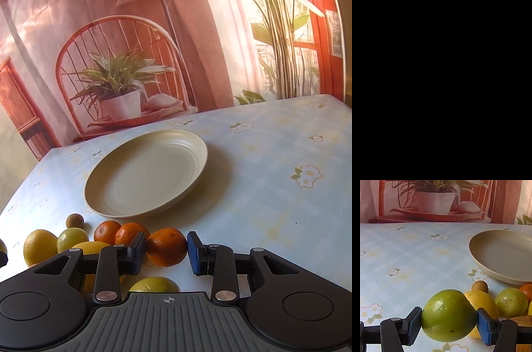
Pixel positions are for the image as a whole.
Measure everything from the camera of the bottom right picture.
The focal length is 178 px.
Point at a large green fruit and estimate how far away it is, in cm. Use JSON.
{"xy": [449, 315], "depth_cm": 12.5}
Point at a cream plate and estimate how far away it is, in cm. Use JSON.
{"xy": [514, 260], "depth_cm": 36.6}
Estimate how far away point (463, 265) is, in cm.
35.1
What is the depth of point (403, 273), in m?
0.324
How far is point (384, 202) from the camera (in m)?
0.593
